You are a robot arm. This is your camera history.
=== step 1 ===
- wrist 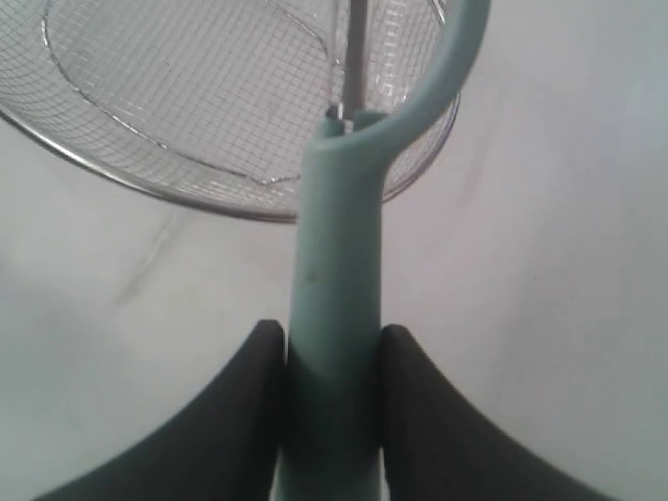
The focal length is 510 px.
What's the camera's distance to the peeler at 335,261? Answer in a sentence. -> Seen from the camera, the peeler at 335,261 lies at a depth of 10.3 centimetres.
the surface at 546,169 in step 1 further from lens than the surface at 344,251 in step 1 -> yep
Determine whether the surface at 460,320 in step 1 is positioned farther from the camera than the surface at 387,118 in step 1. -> yep
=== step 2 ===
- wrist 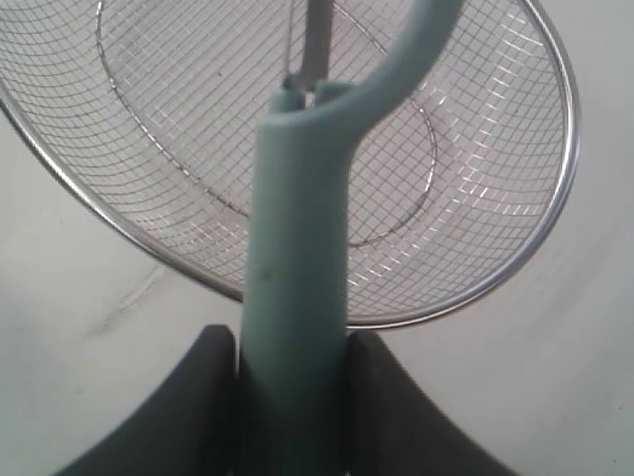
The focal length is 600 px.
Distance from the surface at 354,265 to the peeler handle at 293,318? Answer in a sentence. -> The actual distance between the peeler handle at 293,318 and the surface at 354,265 is close to 19.6 centimetres.
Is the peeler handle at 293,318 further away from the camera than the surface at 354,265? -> nope
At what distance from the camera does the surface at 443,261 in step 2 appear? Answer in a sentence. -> The camera is separated from the surface at 443,261 in step 2 by 28.5 centimetres.
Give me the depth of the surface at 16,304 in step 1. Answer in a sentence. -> Relative to the camera, the surface at 16,304 in step 1 sits at a depth of 27.9 centimetres.
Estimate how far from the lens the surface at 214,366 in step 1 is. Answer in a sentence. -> Looking through the camera, the surface at 214,366 in step 1 is about 28.6 centimetres away.
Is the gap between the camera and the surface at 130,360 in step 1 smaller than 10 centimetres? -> nope
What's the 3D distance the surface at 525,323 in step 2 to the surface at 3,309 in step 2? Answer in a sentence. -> The estimated distance from the surface at 3,309 in step 2 to the surface at 525,323 in step 2 is 25.2 centimetres.
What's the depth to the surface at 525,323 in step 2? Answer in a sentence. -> The surface at 525,323 in step 2 appears at a camera distance of 29.5 centimetres.
